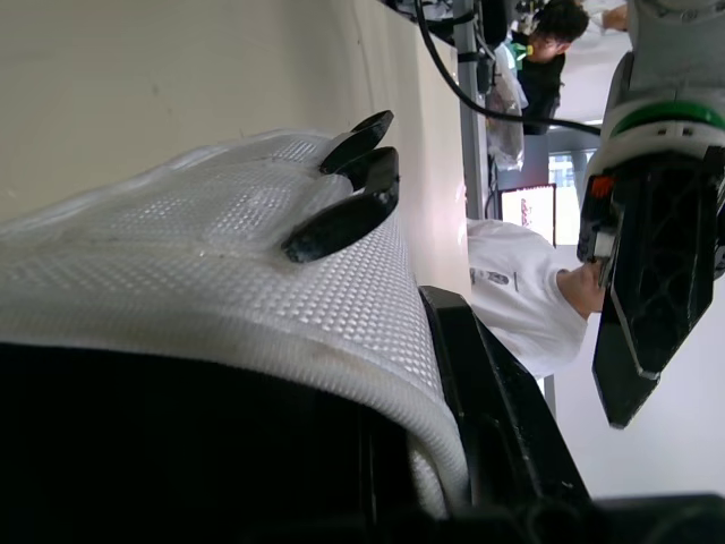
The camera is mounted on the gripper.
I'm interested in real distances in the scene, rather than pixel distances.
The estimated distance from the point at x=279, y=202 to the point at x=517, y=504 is 0.057 meters.
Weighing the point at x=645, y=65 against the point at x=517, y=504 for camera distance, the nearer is the point at x=517, y=504.
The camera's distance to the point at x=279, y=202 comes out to 0.076 meters.
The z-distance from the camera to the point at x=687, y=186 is 0.147 meters.
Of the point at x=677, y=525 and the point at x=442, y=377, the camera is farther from the point at x=442, y=377.
